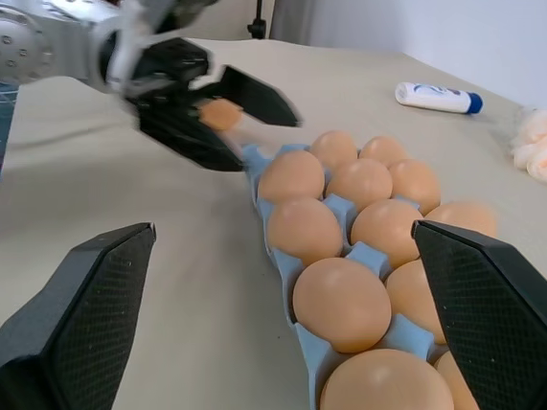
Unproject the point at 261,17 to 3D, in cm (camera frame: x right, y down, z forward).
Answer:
(-3.4, -51.6, 103.9)

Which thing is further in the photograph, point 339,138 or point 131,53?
point 339,138

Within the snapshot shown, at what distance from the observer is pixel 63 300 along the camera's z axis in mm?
62

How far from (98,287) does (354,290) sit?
127 mm

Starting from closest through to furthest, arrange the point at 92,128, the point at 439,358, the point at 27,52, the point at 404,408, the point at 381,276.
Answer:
1. the point at 404,408
2. the point at 439,358
3. the point at 381,276
4. the point at 27,52
5. the point at 92,128

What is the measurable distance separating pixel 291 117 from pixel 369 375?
197mm

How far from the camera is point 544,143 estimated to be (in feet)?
1.436

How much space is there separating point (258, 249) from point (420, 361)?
12.8 cm

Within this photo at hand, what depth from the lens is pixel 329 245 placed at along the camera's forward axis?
210mm

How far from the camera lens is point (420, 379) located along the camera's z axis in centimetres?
14.4

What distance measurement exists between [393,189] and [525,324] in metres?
0.216

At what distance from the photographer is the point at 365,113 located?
0.525 meters

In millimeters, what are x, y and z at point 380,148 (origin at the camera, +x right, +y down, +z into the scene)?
(89, -47, 316)

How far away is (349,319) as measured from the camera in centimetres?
16.7

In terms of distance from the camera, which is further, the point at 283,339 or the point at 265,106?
the point at 265,106

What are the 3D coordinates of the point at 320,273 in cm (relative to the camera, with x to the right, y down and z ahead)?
(2.2, 3.2, 18.1)

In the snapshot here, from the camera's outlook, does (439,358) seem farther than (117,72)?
No

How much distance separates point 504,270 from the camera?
0.070m

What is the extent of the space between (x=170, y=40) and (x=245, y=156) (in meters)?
0.099

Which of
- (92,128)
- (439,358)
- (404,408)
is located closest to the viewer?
(404,408)

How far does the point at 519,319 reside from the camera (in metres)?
0.064

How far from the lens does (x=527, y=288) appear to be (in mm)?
66

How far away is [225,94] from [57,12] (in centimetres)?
12.7
